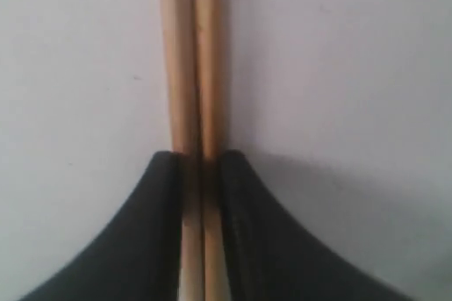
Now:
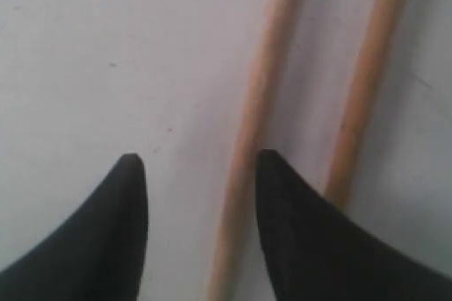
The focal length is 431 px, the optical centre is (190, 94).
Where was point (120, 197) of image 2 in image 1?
on the gripper
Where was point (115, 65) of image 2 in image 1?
out of view
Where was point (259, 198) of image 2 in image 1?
on the gripper
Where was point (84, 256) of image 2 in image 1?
on the gripper
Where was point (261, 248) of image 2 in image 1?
on the gripper
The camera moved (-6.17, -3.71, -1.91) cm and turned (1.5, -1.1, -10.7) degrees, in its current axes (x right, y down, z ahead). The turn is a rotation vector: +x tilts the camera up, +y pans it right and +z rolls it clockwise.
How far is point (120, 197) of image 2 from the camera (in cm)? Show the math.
Match in image 1: it moves with the camera, so can't triangulate
Depth: about 10.1 cm
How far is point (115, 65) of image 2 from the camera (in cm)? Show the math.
Match in image 1: out of view, so can't triangulate
Depth: about 15.2 cm
